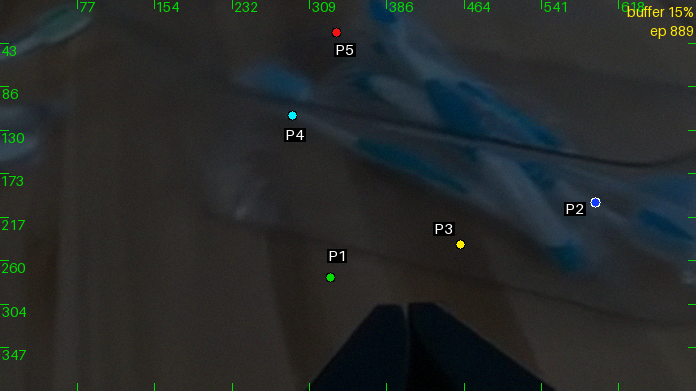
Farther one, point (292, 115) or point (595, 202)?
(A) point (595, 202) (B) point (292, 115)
(B)

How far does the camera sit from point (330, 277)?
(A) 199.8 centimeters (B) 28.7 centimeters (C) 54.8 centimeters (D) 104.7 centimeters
(B)

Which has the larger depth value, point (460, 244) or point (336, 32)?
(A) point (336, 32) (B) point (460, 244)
(A)

